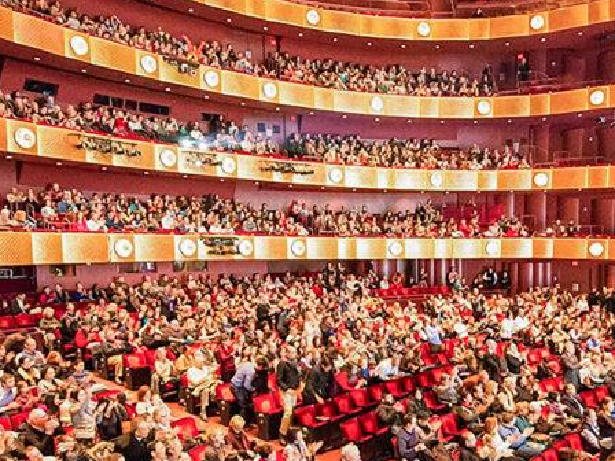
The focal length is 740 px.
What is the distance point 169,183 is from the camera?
23.0 m

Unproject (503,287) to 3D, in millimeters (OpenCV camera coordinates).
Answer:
(6885, 2002, 25185)

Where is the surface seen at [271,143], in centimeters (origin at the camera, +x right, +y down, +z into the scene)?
(-97, -255, 2363)

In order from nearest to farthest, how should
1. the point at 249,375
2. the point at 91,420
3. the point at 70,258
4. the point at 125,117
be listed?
1. the point at 91,420
2. the point at 249,375
3. the point at 70,258
4. the point at 125,117

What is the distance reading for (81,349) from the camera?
42.4 feet

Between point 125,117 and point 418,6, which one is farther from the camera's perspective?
point 418,6

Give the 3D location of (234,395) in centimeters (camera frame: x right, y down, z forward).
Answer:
(-94, 221, 982)

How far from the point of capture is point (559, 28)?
2180 cm

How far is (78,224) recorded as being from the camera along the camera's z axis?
17663 millimetres

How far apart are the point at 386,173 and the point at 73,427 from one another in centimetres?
1716

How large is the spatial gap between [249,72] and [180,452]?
16871mm

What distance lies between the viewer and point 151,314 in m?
15.6

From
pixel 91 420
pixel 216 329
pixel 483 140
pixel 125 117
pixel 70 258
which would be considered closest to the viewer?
pixel 91 420

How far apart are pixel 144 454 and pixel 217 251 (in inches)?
506

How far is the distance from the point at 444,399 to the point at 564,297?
13541 millimetres

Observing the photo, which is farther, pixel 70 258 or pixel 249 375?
pixel 70 258

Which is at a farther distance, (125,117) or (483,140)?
(483,140)

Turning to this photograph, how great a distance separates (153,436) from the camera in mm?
7304

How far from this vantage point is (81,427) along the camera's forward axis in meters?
7.87

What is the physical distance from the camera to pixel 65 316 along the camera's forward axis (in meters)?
14.8

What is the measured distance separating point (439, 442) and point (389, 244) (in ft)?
50.7

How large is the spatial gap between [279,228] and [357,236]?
2541 mm

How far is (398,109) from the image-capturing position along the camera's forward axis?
24.0 metres
